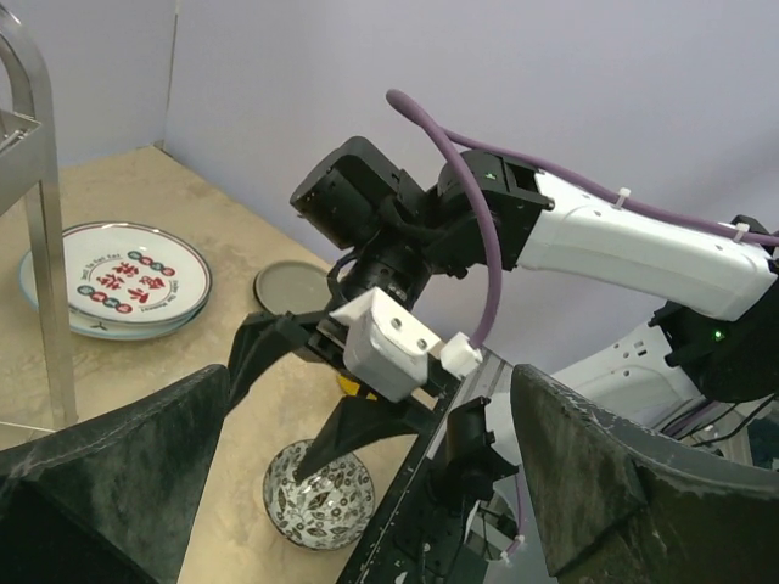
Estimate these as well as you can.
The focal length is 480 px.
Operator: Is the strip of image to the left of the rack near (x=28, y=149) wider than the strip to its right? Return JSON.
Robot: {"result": "no"}
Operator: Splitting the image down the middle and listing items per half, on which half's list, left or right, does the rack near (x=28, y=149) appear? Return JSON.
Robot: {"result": "left"}
